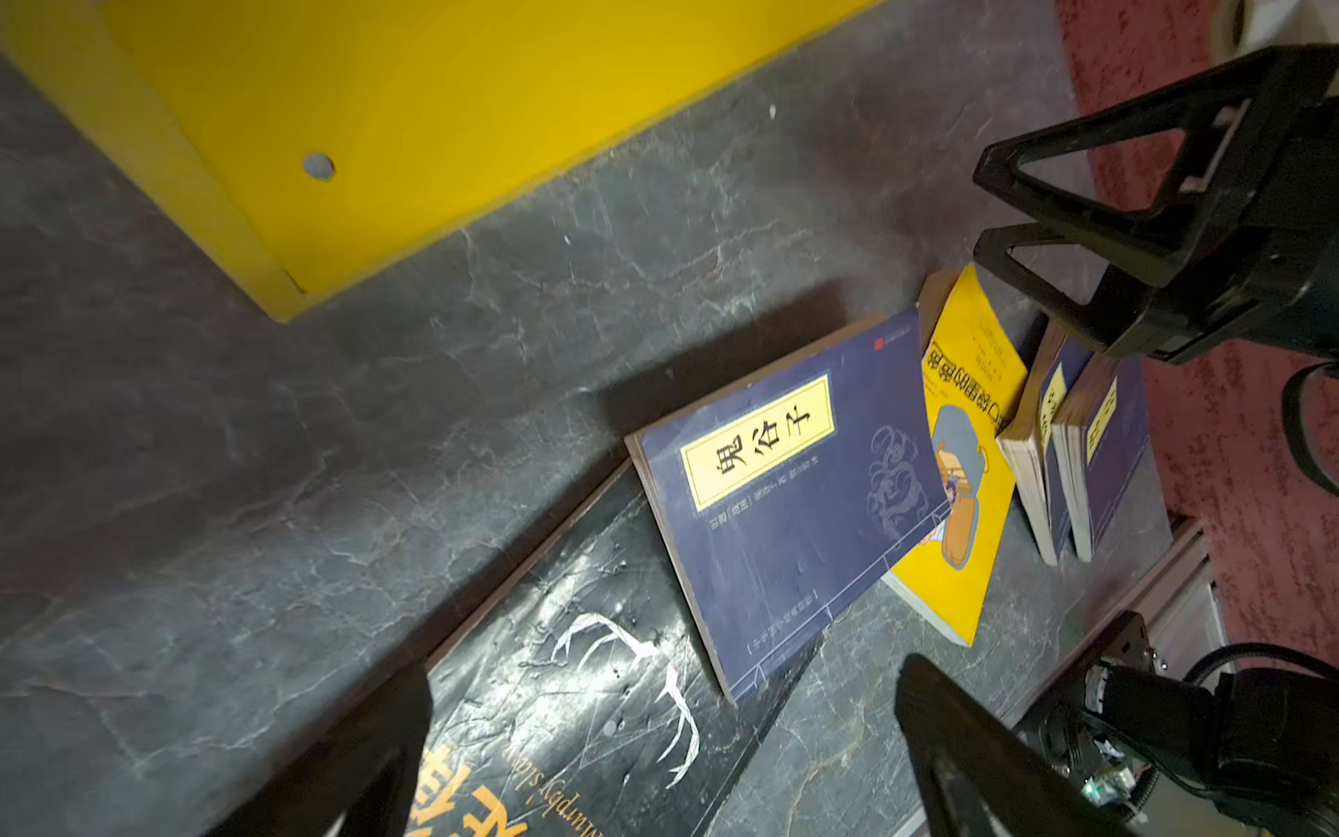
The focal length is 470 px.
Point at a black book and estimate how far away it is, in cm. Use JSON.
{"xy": [565, 710], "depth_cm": 19.5}
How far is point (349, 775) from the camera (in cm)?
7.1
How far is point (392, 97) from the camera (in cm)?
19.1
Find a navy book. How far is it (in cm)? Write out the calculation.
Location: (783, 492)
Endpoints: (757, 371), (865, 589)
Span in the image = √((865 − 757)² + (589 − 371)²) = 243 px
True span ≈ 13.2 cm
Depth = focal length × true span / span in the image = 470 × 13.2 / 243 = 25.5 cm
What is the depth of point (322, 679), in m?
0.171
